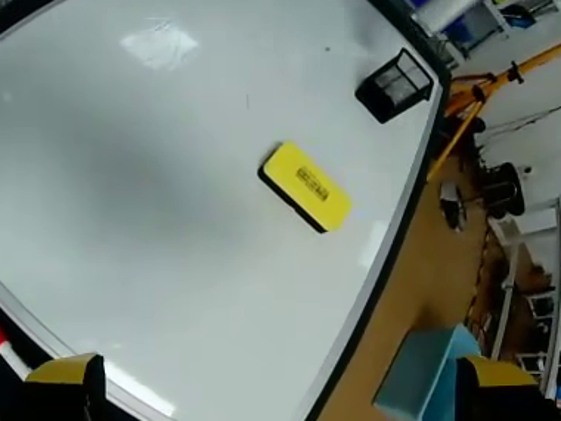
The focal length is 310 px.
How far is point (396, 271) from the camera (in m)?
1.561
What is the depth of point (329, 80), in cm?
44.6
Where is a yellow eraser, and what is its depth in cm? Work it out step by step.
Position in the image: (288, 172)
Edge pixels: (271, 155), (342, 221)
Apparent size = sqrt((342 - 271)^2 + (221 - 155)^2) = 97 px
True size ≈ 11.1 cm
Depth = focal length * true size / apparent size = 310 * 11.1 / 97 = 35.5 cm
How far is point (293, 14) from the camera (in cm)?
44.8
